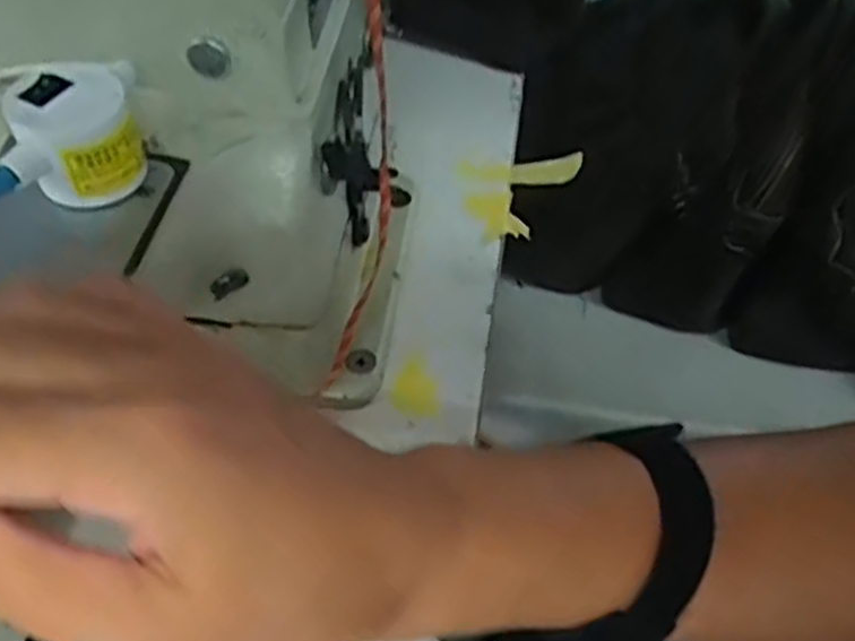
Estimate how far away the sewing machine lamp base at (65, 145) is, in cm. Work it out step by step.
Edges: (74, 63), (74, 210)
Actual size ≈ 4.8 cm
Size in the image = 210 - 63 = 147 px
Focal length ≈ 840 px
Distance = focal length · actual size / size in the image = 840 · 4.8 / 147 = 27.4 cm
